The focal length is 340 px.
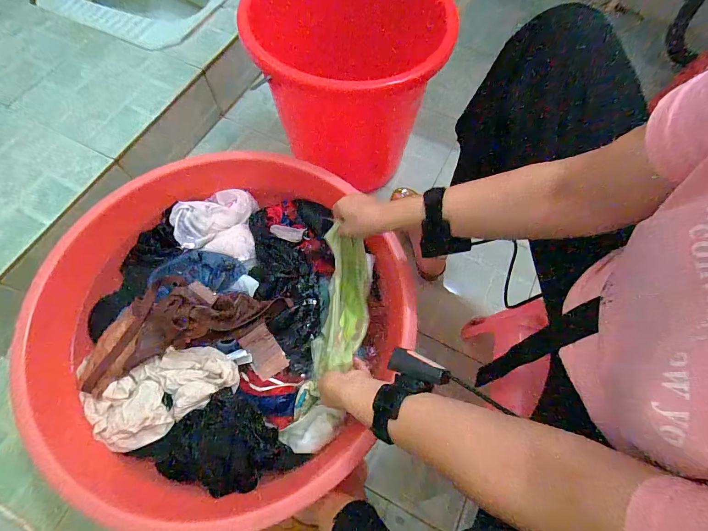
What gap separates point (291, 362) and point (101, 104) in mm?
694

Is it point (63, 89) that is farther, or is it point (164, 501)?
point (63, 89)

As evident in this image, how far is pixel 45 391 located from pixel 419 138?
2.997 feet

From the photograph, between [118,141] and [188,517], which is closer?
[188,517]

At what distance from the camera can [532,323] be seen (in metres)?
0.52

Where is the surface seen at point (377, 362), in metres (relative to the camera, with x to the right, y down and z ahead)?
(0.038, 0.160, 0.569)

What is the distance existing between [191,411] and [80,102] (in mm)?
698

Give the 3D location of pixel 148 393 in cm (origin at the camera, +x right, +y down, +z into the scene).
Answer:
(-31.2, 19.4, 52.3)

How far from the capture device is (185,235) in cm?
62.7

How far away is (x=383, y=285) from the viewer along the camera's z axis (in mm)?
608

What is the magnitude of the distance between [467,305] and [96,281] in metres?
0.71

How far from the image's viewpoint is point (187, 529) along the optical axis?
407 millimetres

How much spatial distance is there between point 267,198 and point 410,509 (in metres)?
0.62

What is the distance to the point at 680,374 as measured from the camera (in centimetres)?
20.4

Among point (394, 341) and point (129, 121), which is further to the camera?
point (129, 121)

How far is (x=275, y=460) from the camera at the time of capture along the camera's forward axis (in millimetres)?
508

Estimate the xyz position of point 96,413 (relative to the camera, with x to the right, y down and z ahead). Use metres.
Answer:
(-0.385, 0.222, 0.515)

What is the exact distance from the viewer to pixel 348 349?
542 mm

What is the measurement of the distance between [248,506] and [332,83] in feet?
1.93

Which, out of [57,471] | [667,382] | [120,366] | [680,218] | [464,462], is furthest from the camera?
[120,366]

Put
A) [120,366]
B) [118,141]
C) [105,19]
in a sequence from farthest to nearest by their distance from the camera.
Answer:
1. [105,19]
2. [118,141]
3. [120,366]

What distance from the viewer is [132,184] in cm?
59.7

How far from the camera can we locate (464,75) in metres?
1.07
